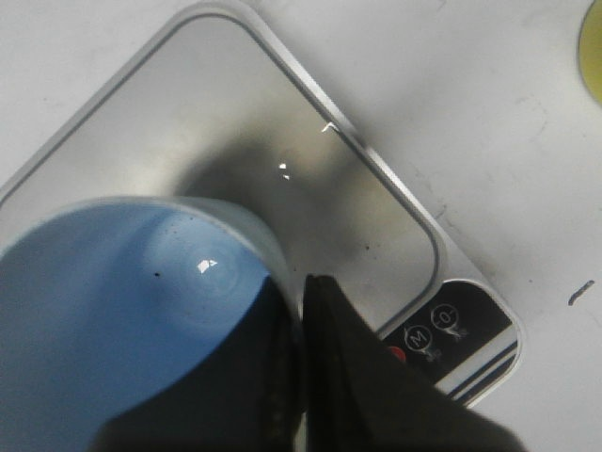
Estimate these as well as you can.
Give me the depth of the surface at (390, 250). Use metres. 0.175 m
Which one is deeper in the image, the surface at (463, 198) or the surface at (379, 268)? the surface at (463, 198)
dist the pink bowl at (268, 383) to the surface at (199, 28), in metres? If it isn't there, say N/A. N/A
Judge whether the cup at (132, 310) lies more than 0.07 m away from the camera. True or false? If it isn't there, say N/A. true
